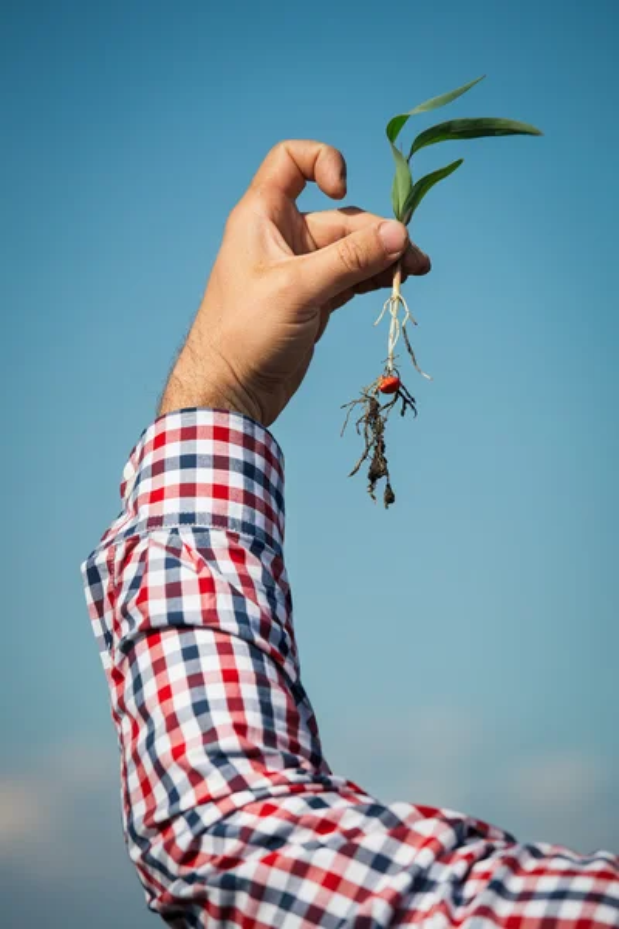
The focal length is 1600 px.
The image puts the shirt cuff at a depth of 963 mm.
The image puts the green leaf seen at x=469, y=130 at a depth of 1236 mm.
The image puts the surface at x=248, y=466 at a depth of 982 mm.
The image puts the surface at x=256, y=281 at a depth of 1082 mm.
